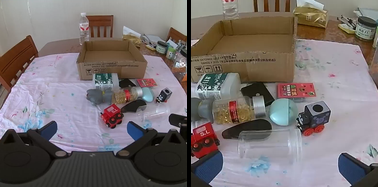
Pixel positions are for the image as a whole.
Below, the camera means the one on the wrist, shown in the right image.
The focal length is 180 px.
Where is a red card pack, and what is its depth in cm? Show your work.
Pixel: (295, 89)
Edge pixels: (276, 91), (314, 90)
Size in pixels = √((314 - 276)² + (91 - 90)²) = 38 px
Real size ≈ 7.8 cm
Depth = focal length · real size / size in pixels = 180 · 7.8 / 38 = 36.9 cm
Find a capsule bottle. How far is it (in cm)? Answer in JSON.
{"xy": [236, 111], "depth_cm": 29.4}
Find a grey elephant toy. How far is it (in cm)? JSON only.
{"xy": [193, 110], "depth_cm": 29.8}
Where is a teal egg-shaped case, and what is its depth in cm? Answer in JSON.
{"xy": [284, 111], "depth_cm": 31.3}
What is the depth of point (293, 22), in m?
0.508
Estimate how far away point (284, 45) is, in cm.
48.3
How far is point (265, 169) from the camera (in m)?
0.264
